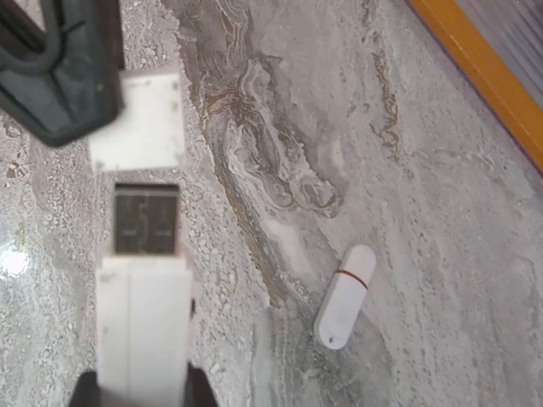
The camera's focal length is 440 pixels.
[INFO] the point at (399,103) compared to the point at (341,332), nearer: the point at (341,332)
[INFO] the point at (475,213) compared to the point at (250,67), nearer: the point at (250,67)
[INFO] the point at (458,132) compared to the point at (229,143), nearer: the point at (229,143)
[INFO] the point at (376,164) camera depth: 311 mm
[INFO] the point at (399,103) → the point at (229,143) length: 122 mm
